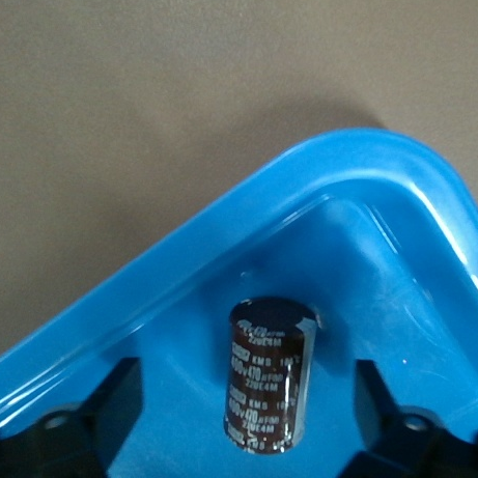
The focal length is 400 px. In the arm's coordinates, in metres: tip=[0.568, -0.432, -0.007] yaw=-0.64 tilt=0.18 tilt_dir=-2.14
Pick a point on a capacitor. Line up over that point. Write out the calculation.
Capacitor: at (266, 374)
Spot straight below the gripper: (247, 385)
Offset right in the image: about 0.008 m
Offset up in the image: about 0.027 m
Image right, in the arm's axes = (cos(yaw), sin(yaw)) = (cos(-0.64), sin(-0.64)) = (0.802, -0.597)
Image up, in the arm's axes = (-sin(yaw), cos(yaw)) = (0.597, 0.802)
Move = offset right * image right + offset up * image up = 0.008 * (0.802, -0.597) + 0.027 * (0.597, 0.802) = (0.023, 0.017) m
New position = tip + move = (0.568, -0.432) + (0.023, 0.017) = (0.591, -0.415) m
Length of the move = sqrt(0.023^2 + 0.017^2) = 0.029 m
Already lined up (within 0.02 m)? 0.029 >= 0.02, so no
